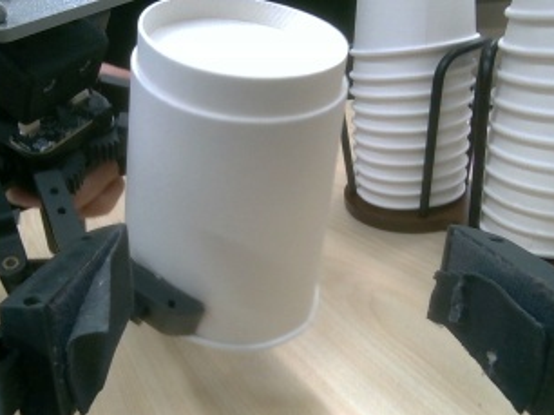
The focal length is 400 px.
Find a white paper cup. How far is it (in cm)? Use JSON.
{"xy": [232, 138], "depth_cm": 10.6}
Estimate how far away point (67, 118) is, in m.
0.165
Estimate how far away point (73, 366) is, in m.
0.066
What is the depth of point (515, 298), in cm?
7.3
